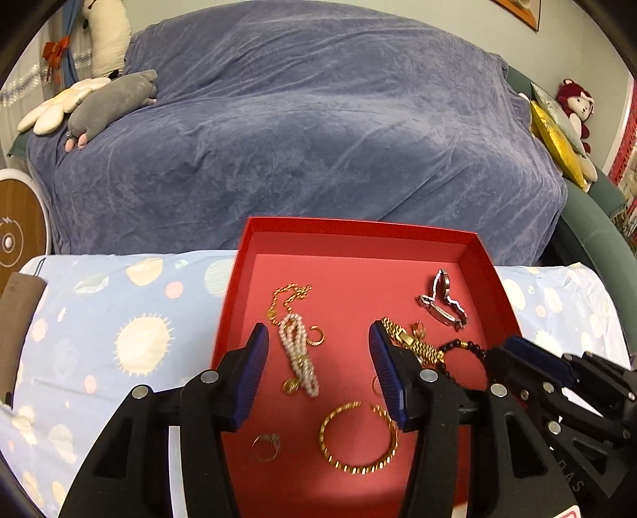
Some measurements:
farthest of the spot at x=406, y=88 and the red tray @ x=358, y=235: The spot at x=406, y=88
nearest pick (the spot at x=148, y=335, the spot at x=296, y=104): The spot at x=148, y=335
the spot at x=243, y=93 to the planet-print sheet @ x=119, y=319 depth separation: 511 millimeters
